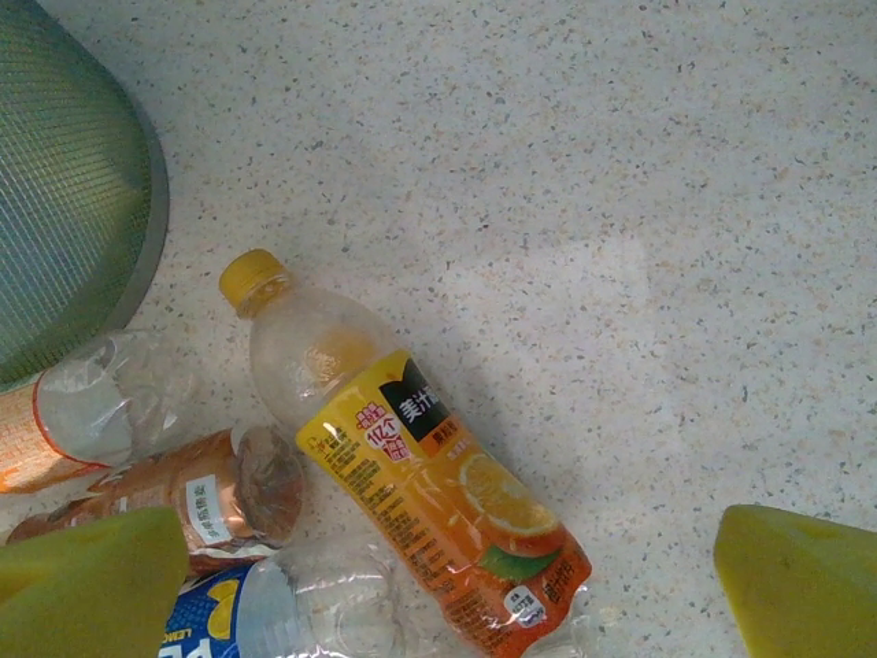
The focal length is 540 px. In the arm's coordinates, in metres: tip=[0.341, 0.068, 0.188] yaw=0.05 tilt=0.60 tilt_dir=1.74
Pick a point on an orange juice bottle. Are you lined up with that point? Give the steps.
Orange juice bottle: pixel (495, 555)
Where the gripper would land if it went straight down: (473, 463)
Offset right in the picture ≈ 0.008 m
Offset up in the picture ≈ -0.033 m
Picture right, in the arm's axes = (cos(yaw), sin(yaw)) = (cos(0.05), sin(0.05)) = (0.999, 0.050)
Picture up, in the arm's axes = (-sin(yaw), cos(yaw)) = (-0.050, 0.999)
Move = offset right × picture right + offset up × picture up = 0.008 × (0.999, 0.050) + (-0.033) × (-0.050, 0.999) = (0.010, -0.033) m
Target = tip + move = (0.341, 0.068) + (0.010, -0.033) = (0.351, 0.035) m
Length of the move = √(0.010² + (-0.033)²) = 0.034 m
Lined up (within 0.02 m)? 0.034 ≥ 0.02, so no
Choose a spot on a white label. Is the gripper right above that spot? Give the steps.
White label: pixel (202, 503)
Where the gripper would land if it went straight down: (473, 463)
Offset right in the picture ≈ -0.108 m
Offset up in the picture ≈ -0.016 m
Picture right, in the arm's axes = (cos(yaw), sin(yaw)) = (cos(0.05), sin(0.05)) = (0.999, 0.050)
Picture up, in the arm's axes = (-sin(yaw), cos(yaw)) = (-0.050, 0.999)
Move = offset right × picture right + offset up × picture up = -0.108 × (0.999, 0.050) + (-0.016) × (-0.050, 0.999) = (-0.107, -0.021) m
Target = tip + move = (0.341, 0.068) + (-0.107, -0.021) = (0.234, 0.047) m
Length of the move = √((-0.107)² + (-0.021)²) = 0.109 m
Lined up (within 0.02 m)? 0.109 ≥ 0.02, so no
